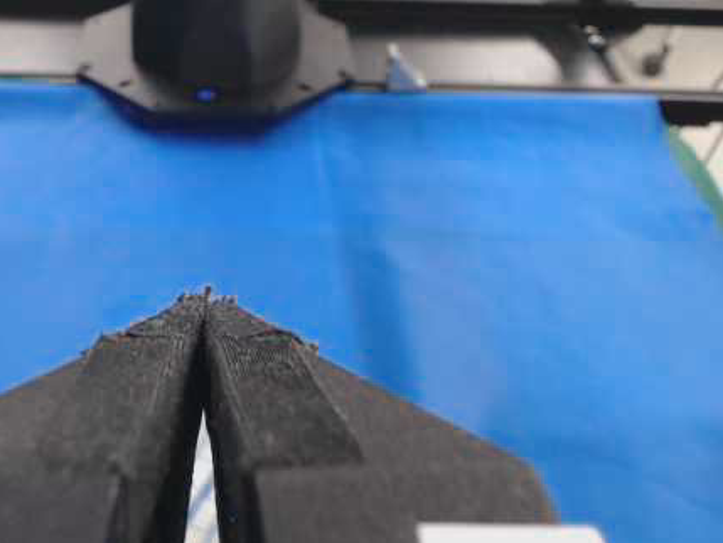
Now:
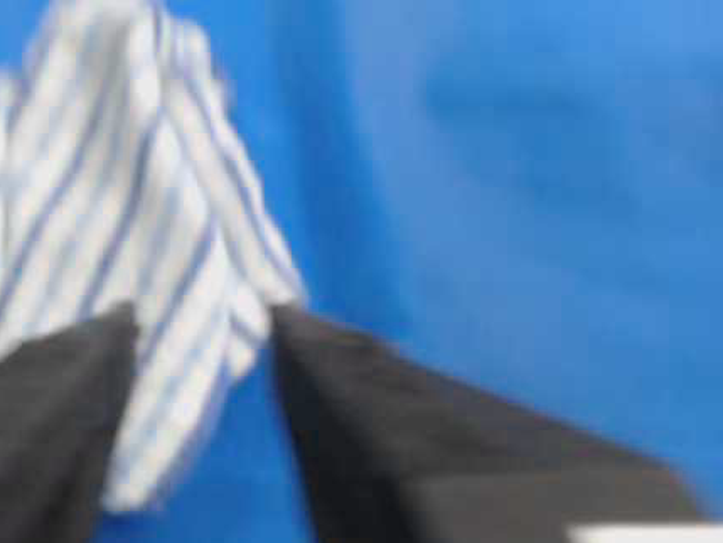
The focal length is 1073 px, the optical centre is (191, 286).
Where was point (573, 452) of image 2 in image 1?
on the gripper
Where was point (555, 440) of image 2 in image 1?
on the gripper
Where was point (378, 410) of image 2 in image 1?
on the gripper
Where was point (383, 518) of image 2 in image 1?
on the gripper
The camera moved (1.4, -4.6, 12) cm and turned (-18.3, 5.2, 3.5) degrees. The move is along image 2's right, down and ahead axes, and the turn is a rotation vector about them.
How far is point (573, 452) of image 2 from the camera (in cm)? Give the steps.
Match in image 1: it moves with the camera, so can't triangulate
Depth by eye ≈ 9.5 cm
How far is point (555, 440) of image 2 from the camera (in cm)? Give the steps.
Match in image 1: it moves with the camera, so can't triangulate
Depth by eye ≈ 9.8 cm
